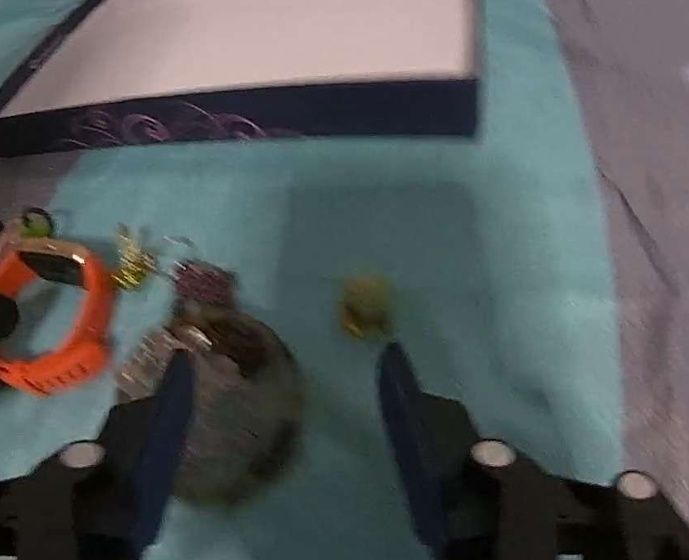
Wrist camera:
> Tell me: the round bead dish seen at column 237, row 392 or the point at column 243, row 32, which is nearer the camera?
the round bead dish seen at column 237, row 392
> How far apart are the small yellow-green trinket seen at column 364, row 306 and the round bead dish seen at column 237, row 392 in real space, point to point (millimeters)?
47 mm
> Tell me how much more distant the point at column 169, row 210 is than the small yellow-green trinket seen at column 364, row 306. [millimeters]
50 mm
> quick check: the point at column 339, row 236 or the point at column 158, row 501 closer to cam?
the point at column 158, row 501
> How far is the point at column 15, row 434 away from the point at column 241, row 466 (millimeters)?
97 mm
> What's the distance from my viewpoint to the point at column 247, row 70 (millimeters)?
253 mm
